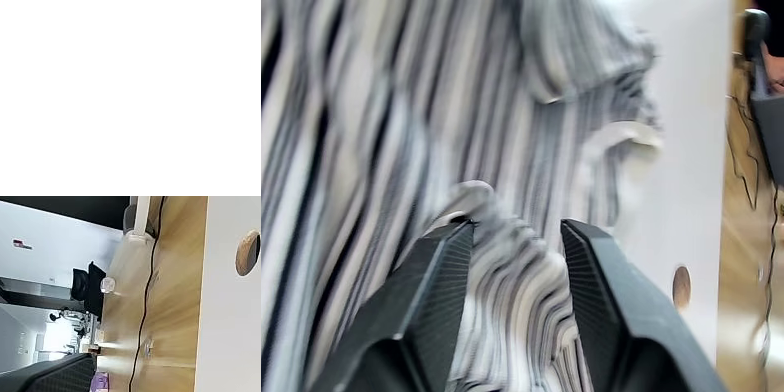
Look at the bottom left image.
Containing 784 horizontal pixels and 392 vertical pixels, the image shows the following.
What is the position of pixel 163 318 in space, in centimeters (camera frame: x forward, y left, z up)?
(63.1, -6.6, -4.9)

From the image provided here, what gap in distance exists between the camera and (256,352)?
0.269 m

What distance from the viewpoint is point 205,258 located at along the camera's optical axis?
17.32 inches

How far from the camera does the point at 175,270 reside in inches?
23.64

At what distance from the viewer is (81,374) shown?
0.297ft

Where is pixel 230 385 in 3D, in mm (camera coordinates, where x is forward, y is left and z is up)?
(305, -106, -98)

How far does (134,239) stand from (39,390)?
73.4 cm

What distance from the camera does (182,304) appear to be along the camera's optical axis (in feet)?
1.724

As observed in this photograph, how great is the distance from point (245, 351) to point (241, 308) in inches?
1.98

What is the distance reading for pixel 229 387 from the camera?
1.007ft

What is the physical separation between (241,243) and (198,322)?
140mm

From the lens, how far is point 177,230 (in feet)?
2.056

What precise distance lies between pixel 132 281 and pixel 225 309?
75.6 centimetres

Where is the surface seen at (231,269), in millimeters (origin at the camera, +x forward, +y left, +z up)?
(353, -118, 31)

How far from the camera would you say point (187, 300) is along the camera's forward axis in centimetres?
50.4

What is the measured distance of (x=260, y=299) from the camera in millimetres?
281
